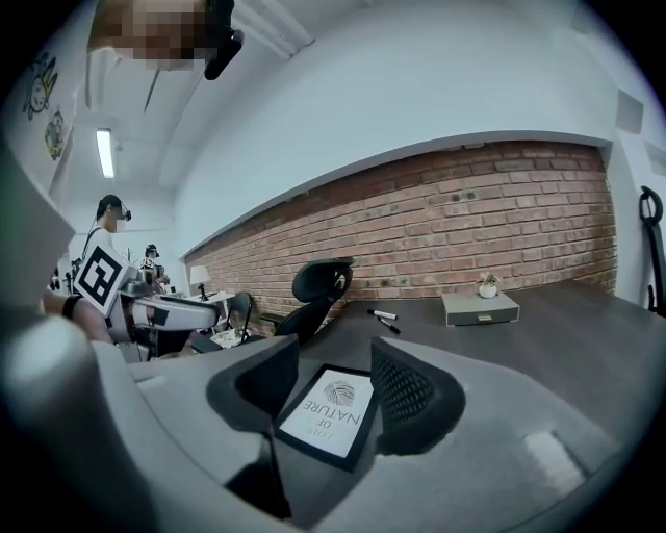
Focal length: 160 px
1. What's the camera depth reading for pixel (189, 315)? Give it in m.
~0.14m
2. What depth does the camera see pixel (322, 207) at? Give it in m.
~0.89m
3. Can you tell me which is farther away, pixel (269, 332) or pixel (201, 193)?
Pixel (201, 193)
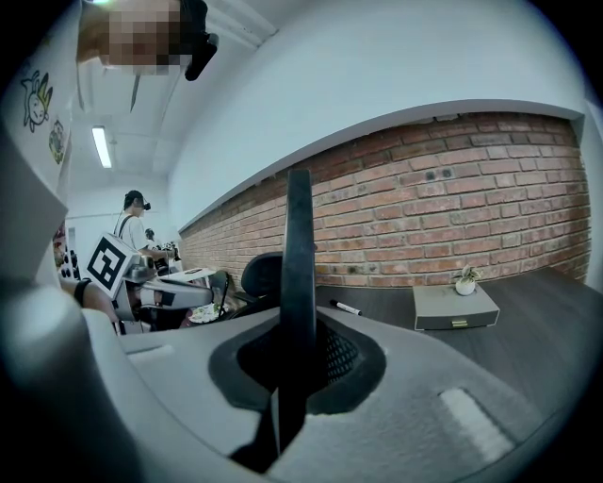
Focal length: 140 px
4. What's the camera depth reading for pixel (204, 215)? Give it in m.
~1.53m
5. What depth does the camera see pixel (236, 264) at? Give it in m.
~1.20m
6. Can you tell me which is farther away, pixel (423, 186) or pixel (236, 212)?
Pixel (236, 212)
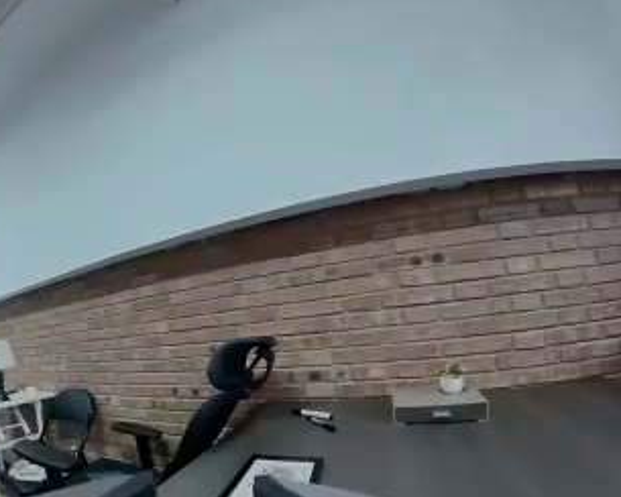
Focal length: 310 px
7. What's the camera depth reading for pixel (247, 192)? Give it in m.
~1.09m
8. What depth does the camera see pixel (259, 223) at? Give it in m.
~1.20m
